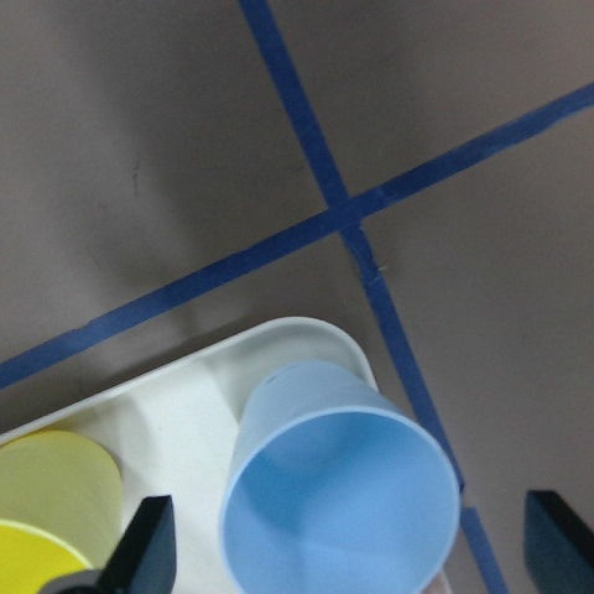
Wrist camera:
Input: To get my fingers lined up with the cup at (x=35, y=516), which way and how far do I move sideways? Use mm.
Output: Left: 98 mm.
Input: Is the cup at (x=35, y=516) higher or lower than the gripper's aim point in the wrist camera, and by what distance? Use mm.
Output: Down: 15 mm.
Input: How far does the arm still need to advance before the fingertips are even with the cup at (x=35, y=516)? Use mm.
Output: Around 21 mm.
